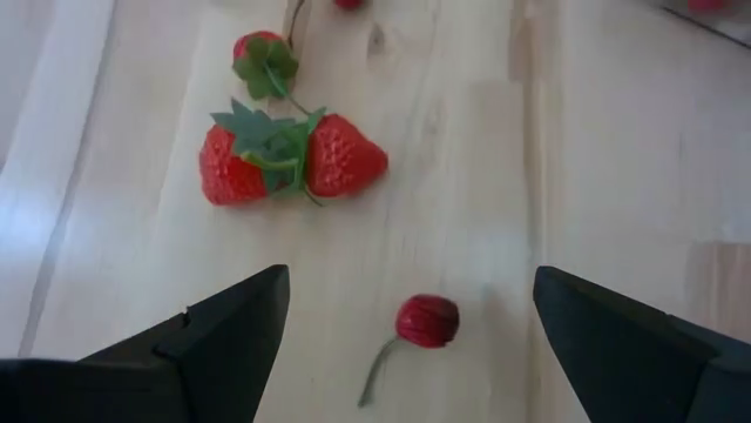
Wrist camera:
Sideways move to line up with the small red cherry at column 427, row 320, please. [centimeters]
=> Right 0.7 centimetres.
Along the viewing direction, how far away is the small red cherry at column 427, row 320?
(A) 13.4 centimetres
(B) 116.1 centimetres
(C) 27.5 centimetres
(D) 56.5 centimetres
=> A
